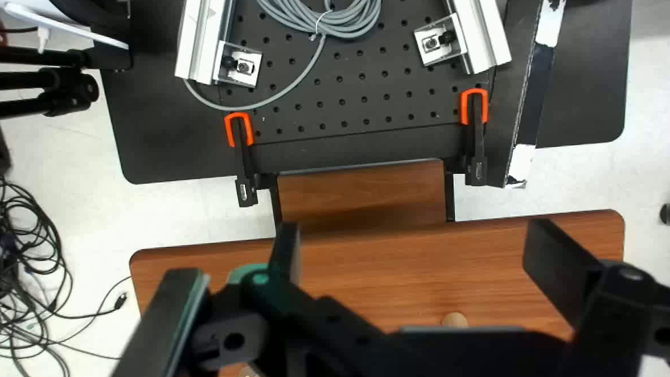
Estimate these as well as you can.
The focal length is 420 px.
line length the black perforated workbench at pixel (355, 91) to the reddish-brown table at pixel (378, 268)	21.3cm
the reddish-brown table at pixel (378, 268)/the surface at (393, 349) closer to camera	the surface at (393, 349)
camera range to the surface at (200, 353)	10.7cm
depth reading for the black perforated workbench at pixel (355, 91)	48.3cm
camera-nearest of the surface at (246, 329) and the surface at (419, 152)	the surface at (246, 329)
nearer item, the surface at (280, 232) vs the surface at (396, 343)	the surface at (396, 343)
